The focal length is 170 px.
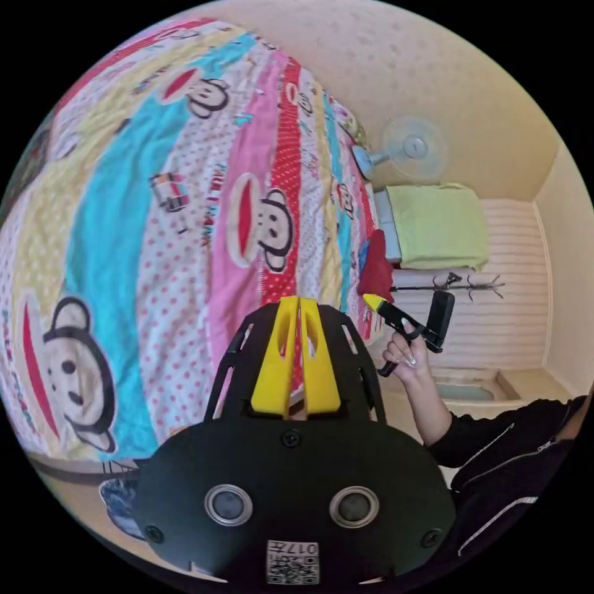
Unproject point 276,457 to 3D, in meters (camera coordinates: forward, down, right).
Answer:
(0.041, 0.047, -0.007)

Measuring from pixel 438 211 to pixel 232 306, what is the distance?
2.364 metres

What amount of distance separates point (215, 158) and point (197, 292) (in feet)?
0.894

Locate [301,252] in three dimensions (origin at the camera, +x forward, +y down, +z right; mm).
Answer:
(464, -139, 8)

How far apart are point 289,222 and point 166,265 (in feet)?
1.031

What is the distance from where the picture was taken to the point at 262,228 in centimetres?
35.9

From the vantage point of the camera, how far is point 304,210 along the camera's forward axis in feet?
1.554

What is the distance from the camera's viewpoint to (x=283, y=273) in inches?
16.39

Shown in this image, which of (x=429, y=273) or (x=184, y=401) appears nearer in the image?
(x=184, y=401)

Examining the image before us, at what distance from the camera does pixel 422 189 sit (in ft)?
4.927

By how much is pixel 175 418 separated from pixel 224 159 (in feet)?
1.587

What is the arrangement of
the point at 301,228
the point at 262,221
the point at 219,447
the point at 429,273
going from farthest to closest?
the point at 429,273 > the point at 301,228 > the point at 262,221 > the point at 219,447

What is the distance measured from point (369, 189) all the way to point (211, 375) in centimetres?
138.8

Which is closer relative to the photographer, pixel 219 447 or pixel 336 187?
pixel 219 447

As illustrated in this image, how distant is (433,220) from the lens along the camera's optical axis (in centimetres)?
152.7

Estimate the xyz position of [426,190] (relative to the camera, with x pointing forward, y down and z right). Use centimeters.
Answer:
(148.9, -134.0, 152.3)

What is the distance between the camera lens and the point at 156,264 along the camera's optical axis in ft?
0.662

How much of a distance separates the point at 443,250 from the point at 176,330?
2361 mm

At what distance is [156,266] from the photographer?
0.662ft

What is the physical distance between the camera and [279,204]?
1.302 ft

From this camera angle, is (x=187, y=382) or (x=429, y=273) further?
(x=429, y=273)

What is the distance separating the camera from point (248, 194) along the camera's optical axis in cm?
32.4

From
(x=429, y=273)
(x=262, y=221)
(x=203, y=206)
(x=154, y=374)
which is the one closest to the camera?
(x=154, y=374)
